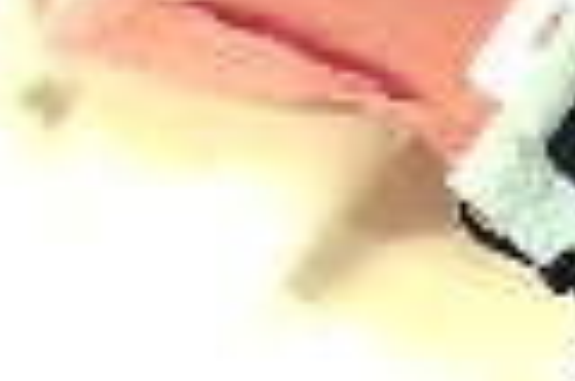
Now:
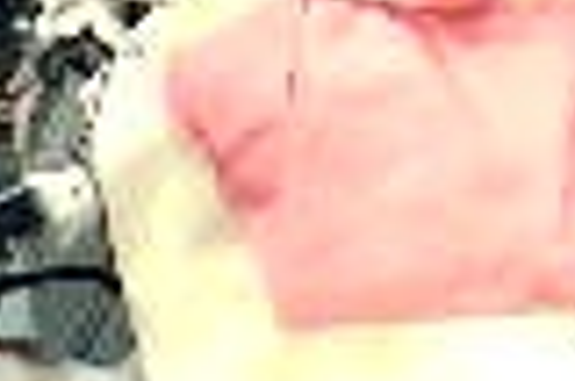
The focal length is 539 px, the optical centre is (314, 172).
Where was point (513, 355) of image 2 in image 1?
[260, 230]
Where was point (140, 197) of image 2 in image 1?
out of view
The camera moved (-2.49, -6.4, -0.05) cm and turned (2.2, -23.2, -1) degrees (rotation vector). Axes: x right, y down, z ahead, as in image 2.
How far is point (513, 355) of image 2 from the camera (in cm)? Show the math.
Match in image 1: (260, 230)
Lens distortion: too large to triangulate
Estimated depth ≈ 30.9 cm
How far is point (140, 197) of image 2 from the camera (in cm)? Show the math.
Match in image 1: out of view, so can't triangulate
Estimated depth ≈ 56.0 cm
